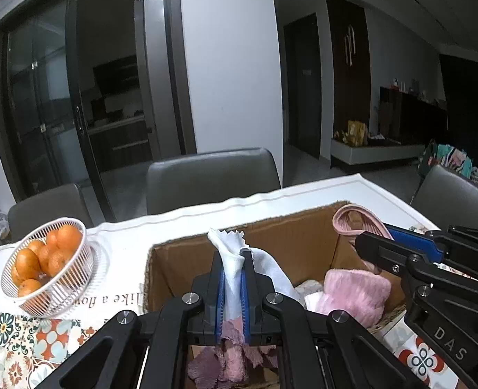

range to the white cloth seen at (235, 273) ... 0.10m.
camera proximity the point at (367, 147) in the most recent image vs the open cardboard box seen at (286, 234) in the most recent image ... The open cardboard box seen at (286, 234) in the most recent image.
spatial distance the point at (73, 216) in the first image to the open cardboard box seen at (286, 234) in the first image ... 0.59m.
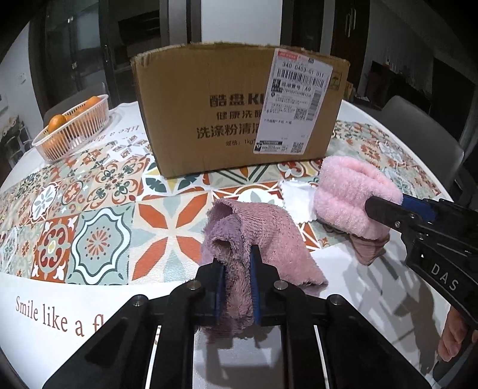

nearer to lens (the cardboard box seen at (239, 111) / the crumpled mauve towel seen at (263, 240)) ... The crumpled mauve towel.
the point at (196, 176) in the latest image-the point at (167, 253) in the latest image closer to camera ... The point at (167, 253) in the latest image.
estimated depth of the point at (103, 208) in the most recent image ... 0.19m.
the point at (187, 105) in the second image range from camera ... 0.15m.
